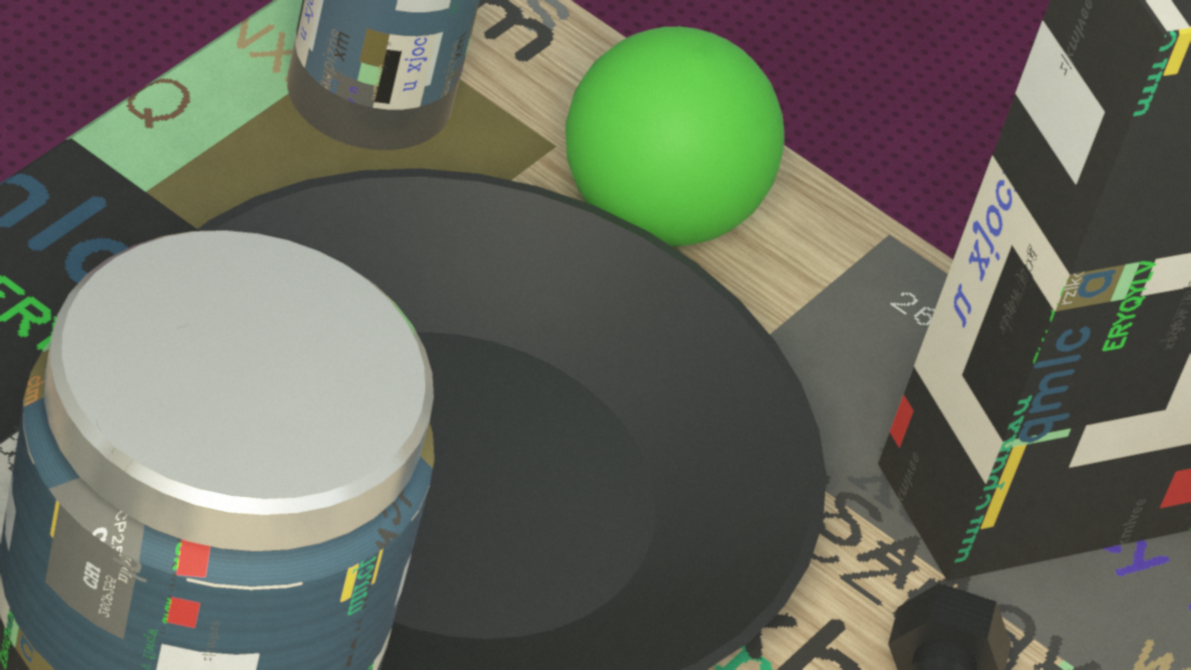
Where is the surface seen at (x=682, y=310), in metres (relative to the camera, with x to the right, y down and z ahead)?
(0.022, -0.006, 1.106)

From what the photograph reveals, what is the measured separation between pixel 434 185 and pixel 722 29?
1515 millimetres

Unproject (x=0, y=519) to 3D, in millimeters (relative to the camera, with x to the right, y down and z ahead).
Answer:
(-141, 44, 1037)

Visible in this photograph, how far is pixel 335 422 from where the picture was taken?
34.29 inches

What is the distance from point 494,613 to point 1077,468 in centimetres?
14.8

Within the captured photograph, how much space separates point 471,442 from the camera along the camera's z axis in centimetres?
108.0

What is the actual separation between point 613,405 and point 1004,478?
0.103m

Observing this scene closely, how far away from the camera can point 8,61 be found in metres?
2.471

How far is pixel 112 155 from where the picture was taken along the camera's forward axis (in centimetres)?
113.0

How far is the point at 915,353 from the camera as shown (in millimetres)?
1140

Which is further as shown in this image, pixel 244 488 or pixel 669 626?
pixel 669 626

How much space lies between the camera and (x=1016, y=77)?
264.1cm

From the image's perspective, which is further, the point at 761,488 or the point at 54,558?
the point at 761,488

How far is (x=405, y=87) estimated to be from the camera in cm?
113.7

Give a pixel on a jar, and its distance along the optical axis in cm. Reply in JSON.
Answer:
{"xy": [216, 465], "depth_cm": 85.7}

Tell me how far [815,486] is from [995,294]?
0.067m

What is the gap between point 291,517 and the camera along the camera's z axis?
856 millimetres
